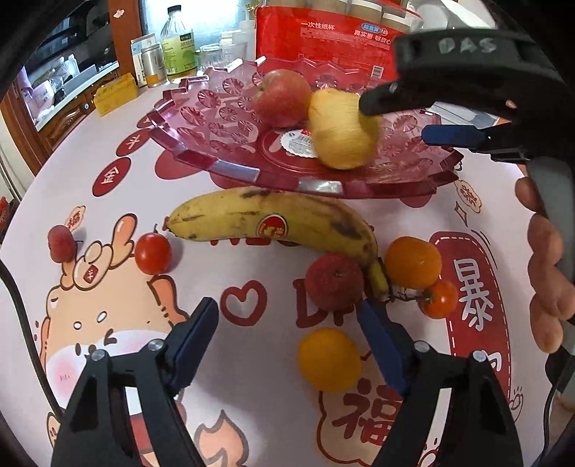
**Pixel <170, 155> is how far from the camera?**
0.203 metres

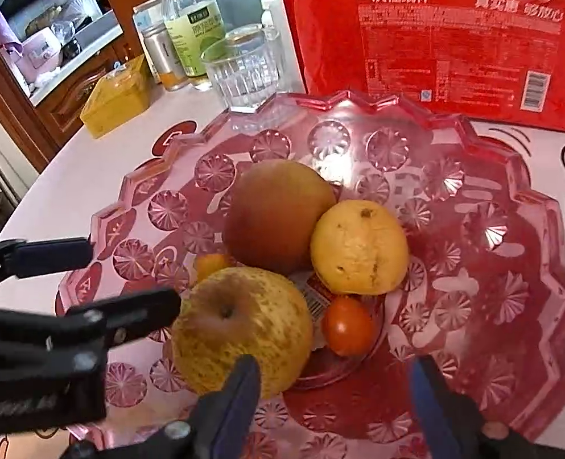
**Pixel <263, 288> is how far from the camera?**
0.152 metres

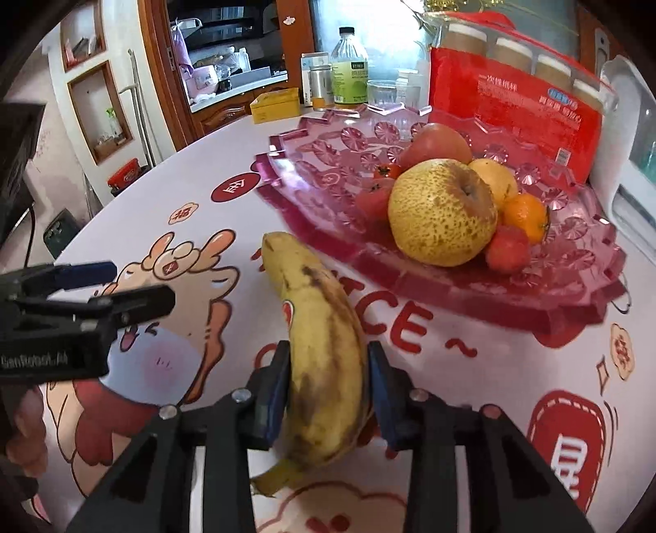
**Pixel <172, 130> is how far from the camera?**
0.864 metres

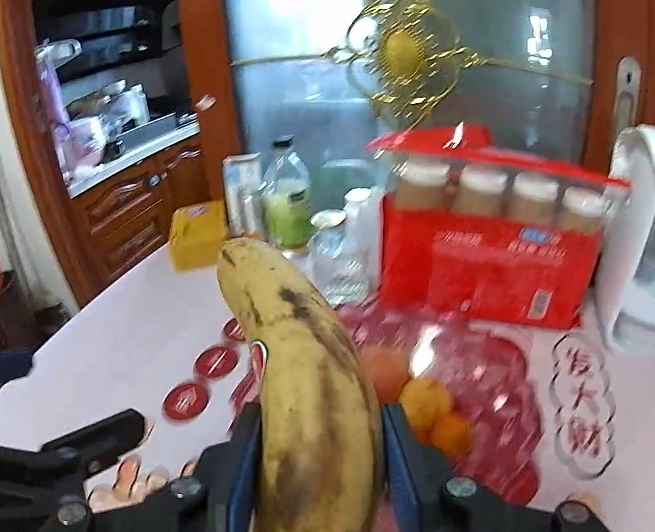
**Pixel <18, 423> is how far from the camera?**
0.364 metres

